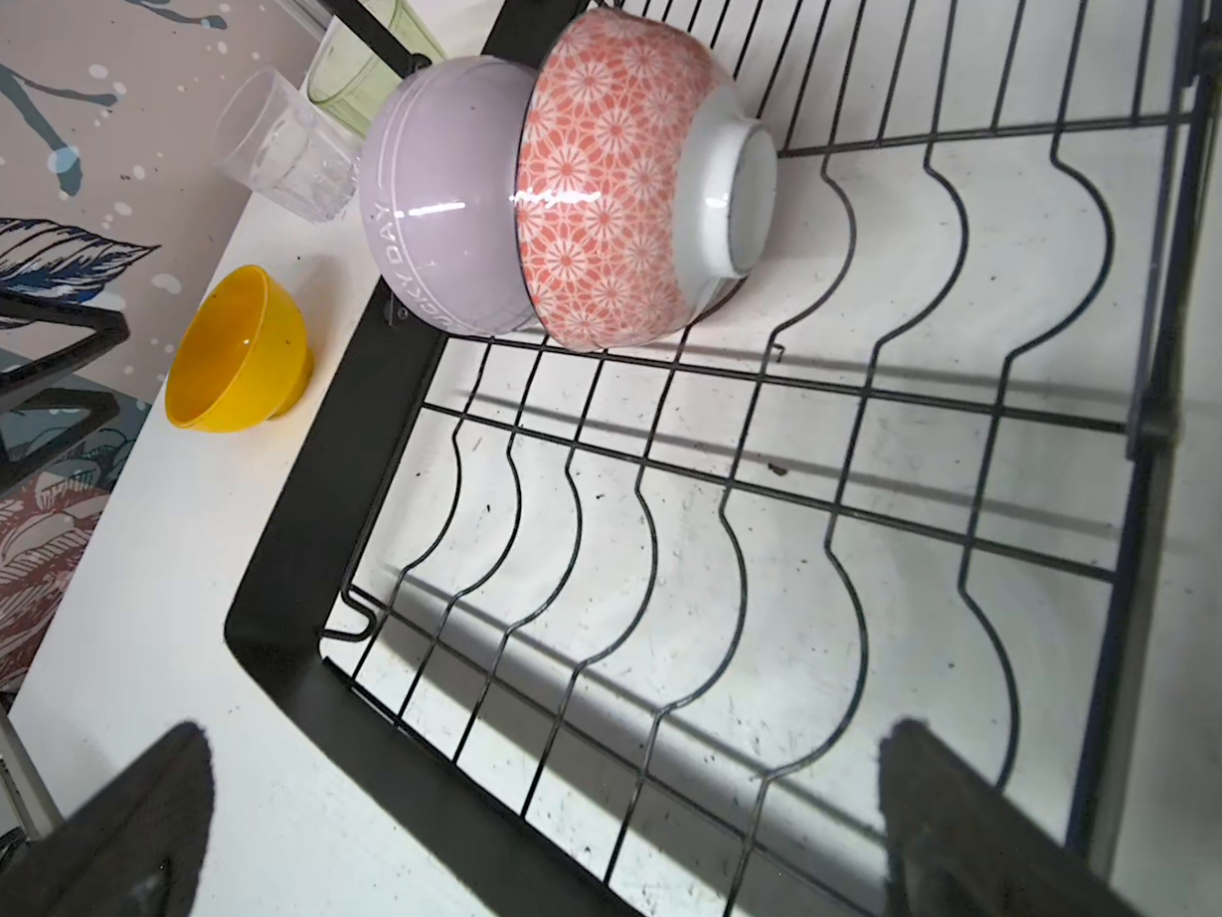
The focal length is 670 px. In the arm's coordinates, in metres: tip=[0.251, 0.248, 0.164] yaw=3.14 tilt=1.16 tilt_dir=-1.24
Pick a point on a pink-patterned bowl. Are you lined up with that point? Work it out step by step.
Pink-patterned bowl: at (645, 163)
Where the gripper would land, going straight down: (845, 792)
Offset right in the picture ≈ 0.009 m (measured in the arm's xy plane; from this camera angle, the point appears left of the landing spot)
Offset up in the picture ≈ 0.146 m
Picture right, in the arm's axes = (cos(yaw), sin(yaw)) = (cos(3.14), sin(3.14)) = (-1.000, 0.002)
Picture up, in the arm's axes = (-sin(yaw), cos(yaw)) = (-0.002, -1.000)
Move = offset right × picture right + offset up × picture up = 0.009 × (-1.000, 0.002) + 0.146 × (-0.002, -1.000) = (-0.009, -0.146) m
Goal = tip + move = (0.251, 0.248) + (-0.009, -0.146) = (0.242, 0.102) m
Length of the move = √((-0.009)² + (-0.146)²) = 0.146 m
Lined up (within 0.02 m)? 0.146 ≥ 0.02, so no
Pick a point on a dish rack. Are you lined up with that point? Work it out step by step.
Dish rack: at (612, 586)
Where the gripper would land, going straight down: (845, 792)
Offset right in the picture ≈ -0.067 m
Offset up in the picture ≈ 0.065 m
Picture right, in the arm's axes = (cos(yaw), sin(yaw)) = (cos(3.14), sin(3.14)) = (-1.000, 0.002)
Picture up, in the arm's axes = (-sin(yaw), cos(yaw)) = (-0.002, -1.000)
Move = offset right × picture right + offset up × picture up = -0.067 × (-1.000, 0.002) + 0.065 × (-0.002, -1.000) = (0.067, -0.065) m
Goal = tip + move = (0.251, 0.248) + (0.067, -0.065) = (0.318, 0.183) m
Length of the move = √(0.067² + (-0.065)²) = 0.093 m
Lined up (within 0.02 m)? 0.093 ≥ 0.02, so no
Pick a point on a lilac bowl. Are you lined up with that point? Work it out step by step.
Lilac bowl: at (446, 129)
Where the gripper would land, going straight down: (845, 792)
Offset right in the picture ≈ -0.062 m
Offset up in the picture ≈ 0.199 m
Picture right, in the arm's axes = (cos(yaw), sin(yaw)) = (cos(3.14), sin(3.14)) = (-1.000, 0.002)
Picture up, in the arm's axes = (-sin(yaw), cos(yaw)) = (-0.002, -1.000)
Move = offset right × picture right + offset up × picture up = -0.062 × (-1.000, 0.002) + 0.199 × (-0.002, -1.000) = (0.062, -0.199) m
Goal = tip + move = (0.251, 0.248) + (0.062, -0.199) = (0.313, 0.049) m
Length of the move = √(0.062² + (-0.199)²) = 0.208 m
Lined up (within 0.02 m)? 0.208 ≥ 0.02, so no
